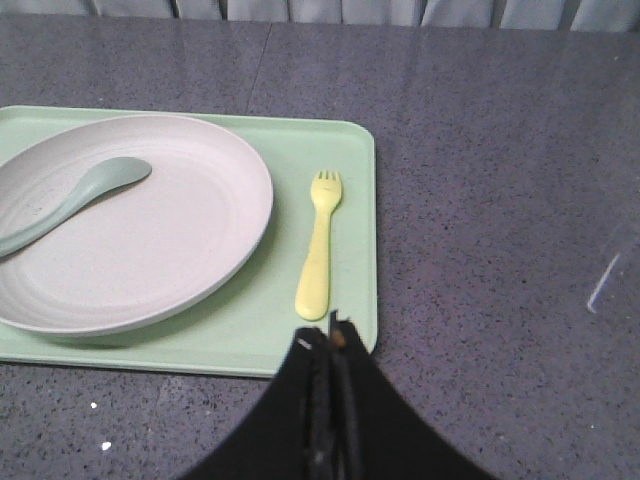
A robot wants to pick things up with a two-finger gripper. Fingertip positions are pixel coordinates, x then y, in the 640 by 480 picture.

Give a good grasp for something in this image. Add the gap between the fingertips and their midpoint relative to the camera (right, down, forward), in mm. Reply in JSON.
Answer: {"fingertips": [[299, 193], [353, 196]], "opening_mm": 45, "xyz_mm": [8, -28, 411]}

